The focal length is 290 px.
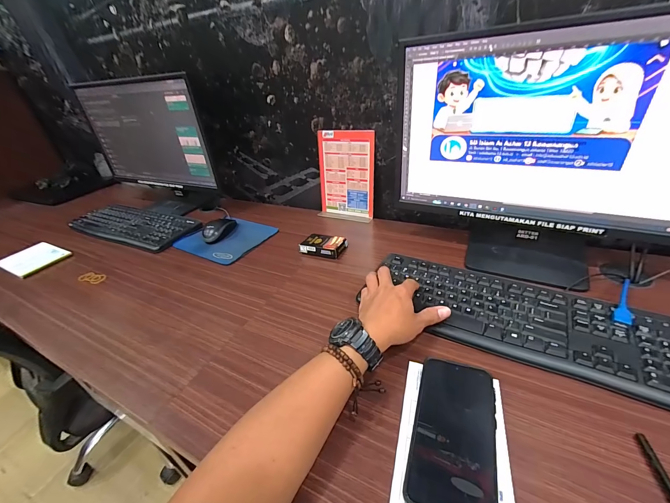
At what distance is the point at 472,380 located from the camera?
34.9 cm

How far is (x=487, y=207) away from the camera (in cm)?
53.3

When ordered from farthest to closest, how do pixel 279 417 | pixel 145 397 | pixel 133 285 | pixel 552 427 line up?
pixel 133 285, pixel 145 397, pixel 552 427, pixel 279 417

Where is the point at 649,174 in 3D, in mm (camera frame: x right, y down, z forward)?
(437, -107, 407)

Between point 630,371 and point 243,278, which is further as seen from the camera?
point 243,278

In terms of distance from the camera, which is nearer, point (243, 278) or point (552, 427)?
point (552, 427)

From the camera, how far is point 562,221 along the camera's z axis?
0.484 metres

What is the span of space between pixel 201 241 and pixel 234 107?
39.9 cm

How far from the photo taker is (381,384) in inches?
14.60

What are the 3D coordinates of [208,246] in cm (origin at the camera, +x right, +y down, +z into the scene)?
(-30.9, -1.2, 71.0)

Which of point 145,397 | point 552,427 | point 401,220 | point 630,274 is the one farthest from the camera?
point 401,220

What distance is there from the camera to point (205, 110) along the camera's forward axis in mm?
874

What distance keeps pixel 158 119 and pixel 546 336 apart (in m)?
1.033

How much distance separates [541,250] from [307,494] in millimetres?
538

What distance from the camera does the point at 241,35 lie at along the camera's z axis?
70.6 centimetres

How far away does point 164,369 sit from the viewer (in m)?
0.413

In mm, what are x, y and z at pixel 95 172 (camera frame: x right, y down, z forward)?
(-1142, -377, 1389)

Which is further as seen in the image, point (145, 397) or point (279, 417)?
point (145, 397)

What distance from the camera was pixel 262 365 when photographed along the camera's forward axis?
419 millimetres

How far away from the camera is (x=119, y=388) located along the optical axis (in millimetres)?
404

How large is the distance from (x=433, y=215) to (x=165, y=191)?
0.972 meters

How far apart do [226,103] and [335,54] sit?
36.9 centimetres

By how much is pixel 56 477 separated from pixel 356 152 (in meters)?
1.497
